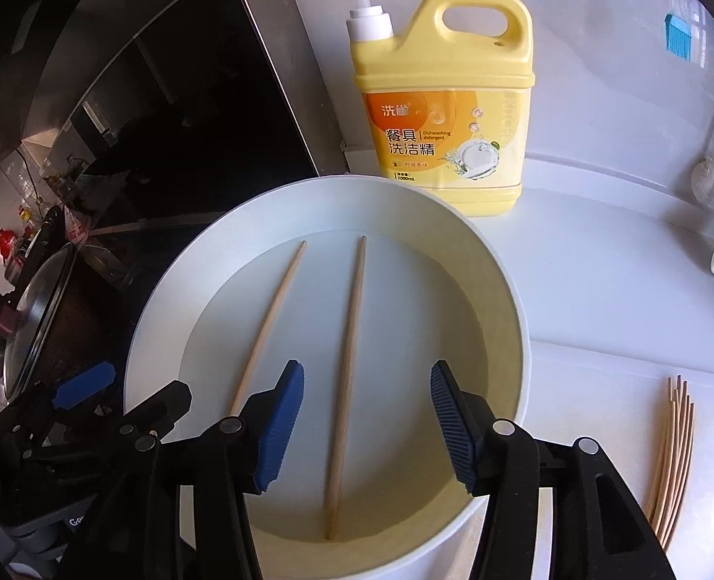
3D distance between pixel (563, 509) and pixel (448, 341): 15.0 centimetres
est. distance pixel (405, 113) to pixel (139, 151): 37.2 centimetres
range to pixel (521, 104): 16.5 centimetres
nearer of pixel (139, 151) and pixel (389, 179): pixel (389, 179)
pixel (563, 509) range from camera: 4.8 centimetres
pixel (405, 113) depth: 19.6 centimetres
